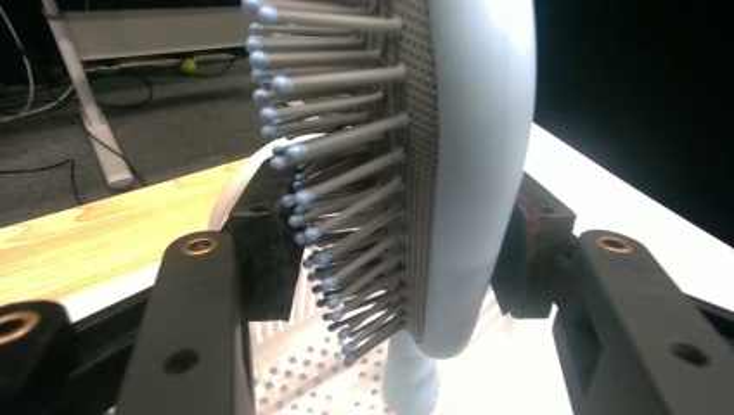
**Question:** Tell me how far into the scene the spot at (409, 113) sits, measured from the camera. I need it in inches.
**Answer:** It's roughly 2.7 inches from the lens.

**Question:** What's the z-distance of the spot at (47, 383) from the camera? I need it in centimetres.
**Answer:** 5.4 centimetres or so.

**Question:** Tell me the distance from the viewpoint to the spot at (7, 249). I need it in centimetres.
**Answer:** The depth is 25.7 centimetres.

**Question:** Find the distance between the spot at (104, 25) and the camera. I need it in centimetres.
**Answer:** 119.9 centimetres from the camera.

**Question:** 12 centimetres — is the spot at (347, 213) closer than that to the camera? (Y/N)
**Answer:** Y.

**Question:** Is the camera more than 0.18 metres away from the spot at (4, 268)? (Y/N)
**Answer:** Y.

